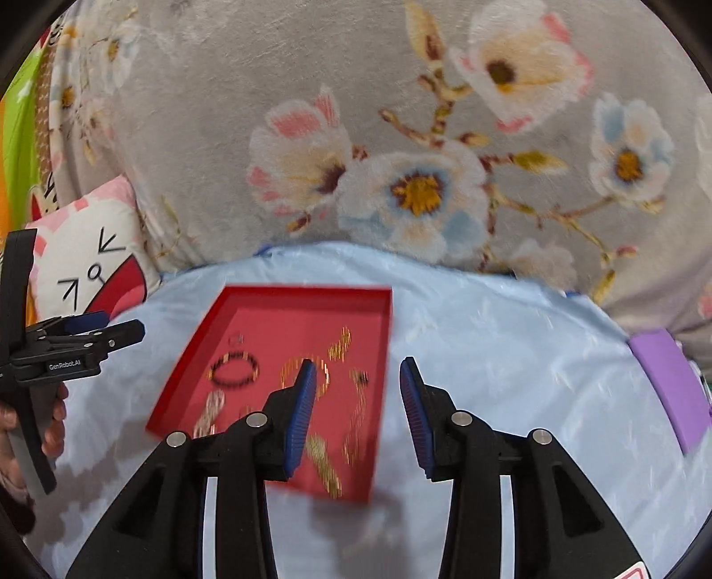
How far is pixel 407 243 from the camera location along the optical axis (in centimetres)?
40.2

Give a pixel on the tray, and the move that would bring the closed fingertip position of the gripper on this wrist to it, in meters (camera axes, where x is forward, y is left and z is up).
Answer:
[311,295], offset (0.232, 0.062, 0.041)

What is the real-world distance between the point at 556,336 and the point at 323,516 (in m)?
0.343

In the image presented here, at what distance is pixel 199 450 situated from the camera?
6.3 cm

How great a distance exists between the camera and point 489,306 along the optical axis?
339mm

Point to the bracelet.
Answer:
(234,368)

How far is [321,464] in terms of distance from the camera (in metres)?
0.227

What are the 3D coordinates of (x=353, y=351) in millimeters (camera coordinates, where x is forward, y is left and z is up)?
(326, 4, -62)

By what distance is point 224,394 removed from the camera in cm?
29.1

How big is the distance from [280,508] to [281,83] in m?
0.463

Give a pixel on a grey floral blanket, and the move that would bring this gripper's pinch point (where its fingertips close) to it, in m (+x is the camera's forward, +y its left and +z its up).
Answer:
[400, 133], offset (0.153, -0.050, 0.233)

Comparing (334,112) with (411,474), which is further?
(334,112)

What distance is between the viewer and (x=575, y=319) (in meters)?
0.311

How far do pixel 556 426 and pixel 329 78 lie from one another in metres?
0.470

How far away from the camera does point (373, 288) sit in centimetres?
33.5

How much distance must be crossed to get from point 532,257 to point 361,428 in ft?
1.115

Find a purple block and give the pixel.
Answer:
(671, 382)

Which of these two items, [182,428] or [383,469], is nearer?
[383,469]

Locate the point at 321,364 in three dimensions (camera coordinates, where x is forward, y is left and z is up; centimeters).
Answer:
(31.5, 4.3, -7.7)

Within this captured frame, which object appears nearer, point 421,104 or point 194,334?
point 421,104

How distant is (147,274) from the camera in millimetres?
490
